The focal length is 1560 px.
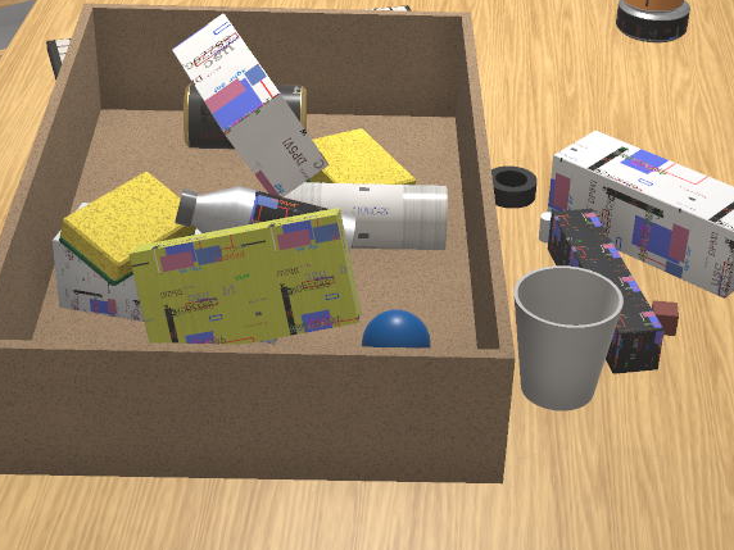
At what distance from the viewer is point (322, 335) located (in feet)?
4.413

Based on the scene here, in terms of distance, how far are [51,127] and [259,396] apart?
1.297ft

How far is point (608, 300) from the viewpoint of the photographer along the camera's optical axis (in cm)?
126.4

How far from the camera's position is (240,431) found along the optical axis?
1.166 m

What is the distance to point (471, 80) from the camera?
1497 mm

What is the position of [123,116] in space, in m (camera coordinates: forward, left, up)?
(1.667, 0.258, 0.169)

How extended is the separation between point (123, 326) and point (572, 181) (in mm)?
444

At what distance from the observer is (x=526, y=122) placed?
168.4cm

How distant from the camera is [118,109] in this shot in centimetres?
167.9

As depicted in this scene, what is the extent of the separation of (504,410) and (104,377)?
295 mm

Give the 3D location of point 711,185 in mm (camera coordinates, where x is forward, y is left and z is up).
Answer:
(1439, -317, 83)

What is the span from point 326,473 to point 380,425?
0.207 ft

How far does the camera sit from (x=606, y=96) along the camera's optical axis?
173.9 centimetres

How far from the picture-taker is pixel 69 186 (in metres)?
1.499

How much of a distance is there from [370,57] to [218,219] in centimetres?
42.4

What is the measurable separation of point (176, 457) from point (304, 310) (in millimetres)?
156

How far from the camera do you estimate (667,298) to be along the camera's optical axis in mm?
1411

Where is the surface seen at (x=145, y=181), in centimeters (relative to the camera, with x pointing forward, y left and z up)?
(133.1, 18.8, 8.0)
